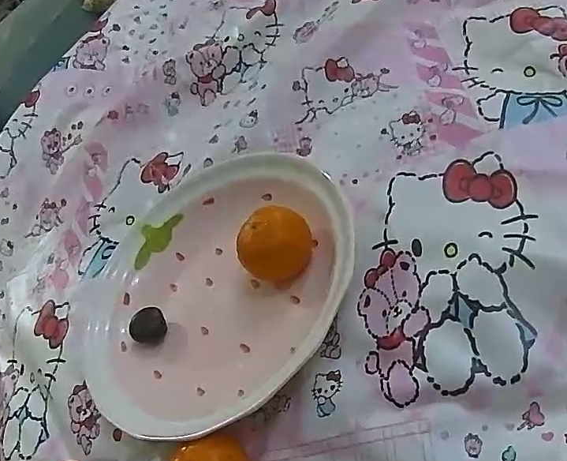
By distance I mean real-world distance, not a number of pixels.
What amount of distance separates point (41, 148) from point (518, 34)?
48.9cm

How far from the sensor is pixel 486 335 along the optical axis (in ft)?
0.645

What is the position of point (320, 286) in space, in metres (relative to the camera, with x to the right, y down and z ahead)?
(0.020, 0.031, 0.268)

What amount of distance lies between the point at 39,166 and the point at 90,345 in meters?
0.298

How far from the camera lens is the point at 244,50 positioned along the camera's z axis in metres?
0.460

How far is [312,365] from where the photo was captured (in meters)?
0.240

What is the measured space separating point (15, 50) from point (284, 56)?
0.408 m

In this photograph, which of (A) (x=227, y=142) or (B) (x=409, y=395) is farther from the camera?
(A) (x=227, y=142)

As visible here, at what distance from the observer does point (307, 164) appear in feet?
1.005

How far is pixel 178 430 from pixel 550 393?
18.1 centimetres

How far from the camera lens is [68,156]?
0.523m

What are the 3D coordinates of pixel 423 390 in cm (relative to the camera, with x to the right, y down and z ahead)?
(6.2, 6.9, 19.9)

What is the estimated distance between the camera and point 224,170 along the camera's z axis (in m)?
0.348

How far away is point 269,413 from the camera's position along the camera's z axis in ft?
0.782

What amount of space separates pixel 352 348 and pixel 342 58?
243mm

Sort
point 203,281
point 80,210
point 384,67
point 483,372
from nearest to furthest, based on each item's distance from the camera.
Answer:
point 483,372 < point 203,281 < point 384,67 < point 80,210

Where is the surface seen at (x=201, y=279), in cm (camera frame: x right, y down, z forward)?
(-5.6, 3.2, 32.9)

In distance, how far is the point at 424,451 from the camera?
18.4cm

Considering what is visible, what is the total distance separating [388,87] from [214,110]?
16.5cm

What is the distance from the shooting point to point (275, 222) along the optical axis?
277 millimetres

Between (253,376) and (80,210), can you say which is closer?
(253,376)

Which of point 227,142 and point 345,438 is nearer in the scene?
point 345,438

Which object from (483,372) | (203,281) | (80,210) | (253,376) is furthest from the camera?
(80,210)
